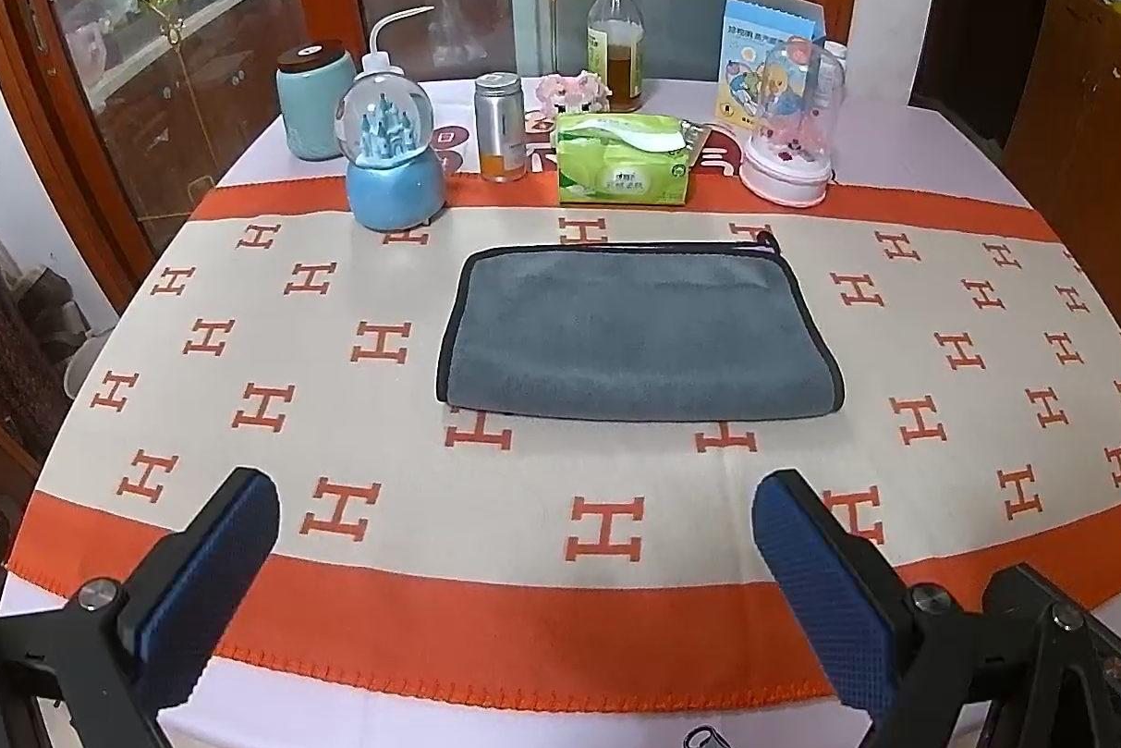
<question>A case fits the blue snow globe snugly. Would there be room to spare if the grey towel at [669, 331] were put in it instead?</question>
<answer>no</answer>
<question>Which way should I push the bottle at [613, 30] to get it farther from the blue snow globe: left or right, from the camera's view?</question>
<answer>right</answer>
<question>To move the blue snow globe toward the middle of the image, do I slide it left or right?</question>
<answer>right</answer>
